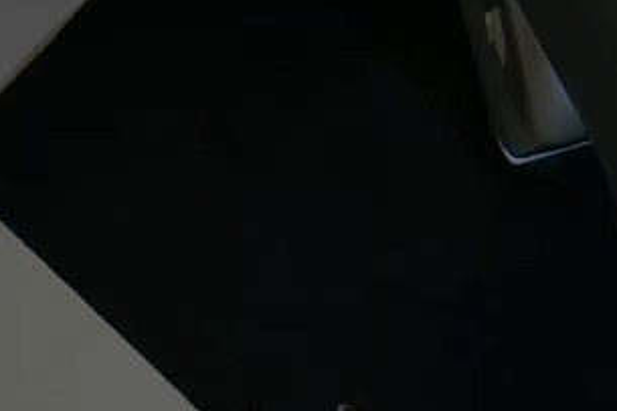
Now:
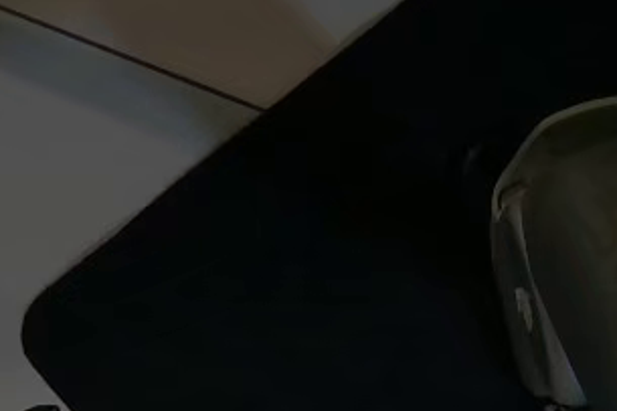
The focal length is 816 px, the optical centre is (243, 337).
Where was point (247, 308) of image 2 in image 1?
[203, 112]
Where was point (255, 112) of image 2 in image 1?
out of view
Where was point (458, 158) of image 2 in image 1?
out of view
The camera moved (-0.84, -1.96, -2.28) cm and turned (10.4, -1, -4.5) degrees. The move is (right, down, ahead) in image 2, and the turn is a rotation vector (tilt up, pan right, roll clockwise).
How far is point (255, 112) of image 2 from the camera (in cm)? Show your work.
Match in image 1: out of view, so can't triangulate
Depth ≈ 37.8 cm
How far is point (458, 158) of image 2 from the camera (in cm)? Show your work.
Match in image 1: out of view, so can't triangulate
Depth ≈ 36.8 cm
